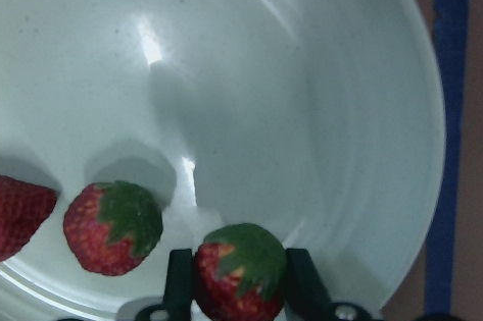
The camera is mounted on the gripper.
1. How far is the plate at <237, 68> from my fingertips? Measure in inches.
Estimated at 2.7 in.
